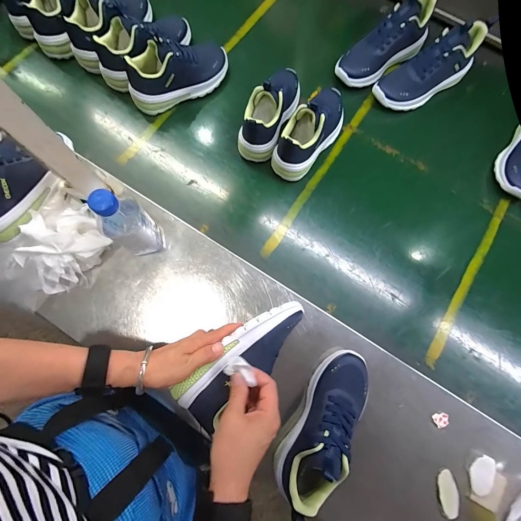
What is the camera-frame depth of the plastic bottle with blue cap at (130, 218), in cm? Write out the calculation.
Edges: (94, 190), (153, 253)
Physical size across the view ≈ 13.2 cm
Size in pixels = √((153 - 94)² + (253 - 190)²) = 86 px
Focal length ≈ 280 px
Distance from the camera = focal length · physical size / size in pixels = 280 · 13.2 / 86 = 43.0 cm
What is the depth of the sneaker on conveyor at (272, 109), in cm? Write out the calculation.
Edges: (290, 68), (243, 158)
Physical size across the view ≈ 20.3 cm
Size in pixels = √((290 - 243)² + (158 - 68)²) = 102 px
Distance from the camera = focal length · physical size / size in pixels = 280 · 20.3 / 102 = 55.7 cm
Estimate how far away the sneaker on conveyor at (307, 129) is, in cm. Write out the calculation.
Edges: (338, 90), (277, 175)
Physical size across the view ≈ 20.2 cm
Size in pixels = √((338 - 277)² + (175 - 90)²) = 105 px
Distance from the camera = focal length · physical size / size in pixels = 280 · 20.2 / 105 = 53.9 cm
